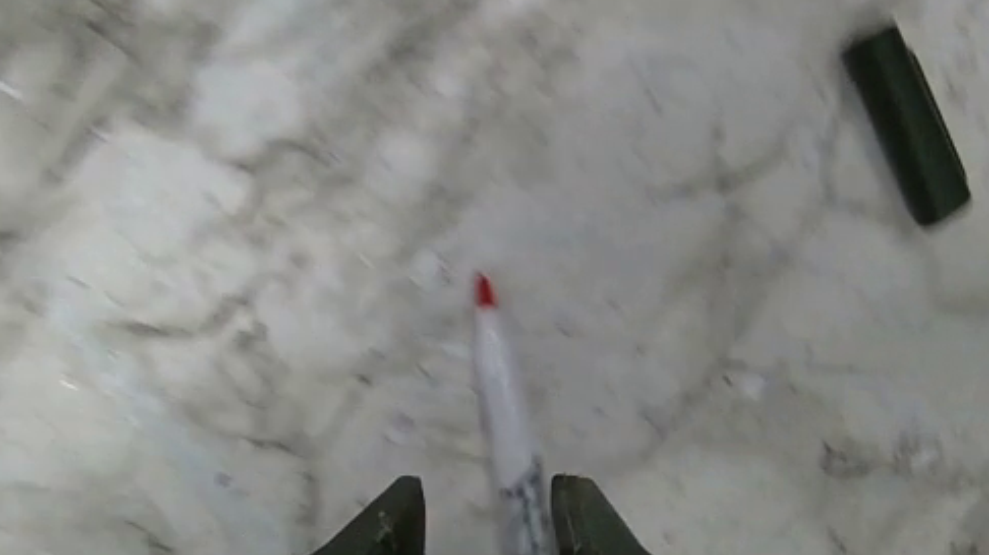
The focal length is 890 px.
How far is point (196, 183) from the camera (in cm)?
17.1
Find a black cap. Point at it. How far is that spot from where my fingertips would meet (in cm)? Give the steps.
Where the fingertips would meet: at (488, 495), depth ≈ 14.9 cm
Black cap: at (908, 125), depth ≈ 17.6 cm
Ahead = object depth − fingertip depth = 17.6 − 14.9 = 2.7 cm
Right of the fingertips ≈ 8.3 cm
Down from the fingertips ≈ -7.1 cm
Straight-line distance = √(ahead² + right² + down²) = √(2.7² + 8.3² + (-7.1)²) = 11.3 cm
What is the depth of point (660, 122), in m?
0.179
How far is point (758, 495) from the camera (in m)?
0.198
